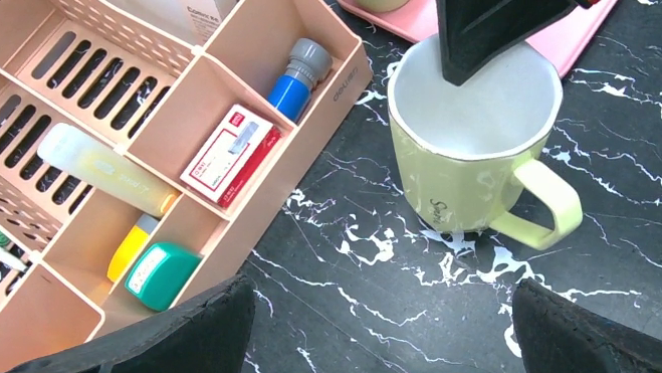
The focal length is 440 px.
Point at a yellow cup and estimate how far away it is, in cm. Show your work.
Location: (453, 181)
Opposite edges: (396, 156), (551, 132)
Span in the image = √((551 - 396)² + (156 - 132)²) = 157 px
Real span ≈ 7.7 cm
Depth = focal length · real span / span in the image = 440 · 7.7 / 157 = 21.6 cm
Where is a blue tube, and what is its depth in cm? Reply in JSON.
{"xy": [297, 75], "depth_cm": 33.3}
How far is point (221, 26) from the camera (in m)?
0.280
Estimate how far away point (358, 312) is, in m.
0.304
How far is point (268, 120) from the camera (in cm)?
32.6
